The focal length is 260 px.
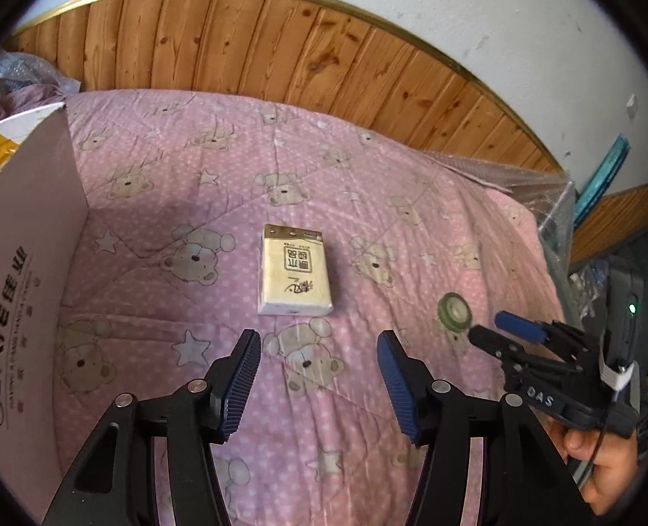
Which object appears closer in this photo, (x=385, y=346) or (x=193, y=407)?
(x=193, y=407)

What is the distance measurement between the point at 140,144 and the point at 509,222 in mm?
779

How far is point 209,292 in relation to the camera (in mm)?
188

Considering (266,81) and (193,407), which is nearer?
(193,407)

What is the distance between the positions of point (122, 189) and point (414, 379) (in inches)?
11.51

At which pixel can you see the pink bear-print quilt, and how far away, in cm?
(218, 190), 24.8 cm

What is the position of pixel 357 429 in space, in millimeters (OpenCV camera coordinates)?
(27, 126, 168)

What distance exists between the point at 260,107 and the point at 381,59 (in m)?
0.236

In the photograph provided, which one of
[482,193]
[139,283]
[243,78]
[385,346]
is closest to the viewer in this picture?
[385,346]

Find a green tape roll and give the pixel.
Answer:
[454, 312]

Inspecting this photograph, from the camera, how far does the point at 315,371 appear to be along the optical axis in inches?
7.29

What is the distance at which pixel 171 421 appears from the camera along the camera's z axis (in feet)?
0.178

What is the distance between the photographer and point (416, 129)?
48.6 centimetres

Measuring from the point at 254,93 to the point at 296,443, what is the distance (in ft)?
1.693

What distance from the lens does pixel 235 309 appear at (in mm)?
189

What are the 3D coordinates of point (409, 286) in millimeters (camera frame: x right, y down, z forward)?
(92, 26, 272)

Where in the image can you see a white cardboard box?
(28, 258)

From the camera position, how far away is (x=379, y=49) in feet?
1.116

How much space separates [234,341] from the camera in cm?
17.5

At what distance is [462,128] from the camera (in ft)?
1.564

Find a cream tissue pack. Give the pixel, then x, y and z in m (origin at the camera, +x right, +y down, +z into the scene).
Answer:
[293,272], at (-0.023, 0.007, 0.198)
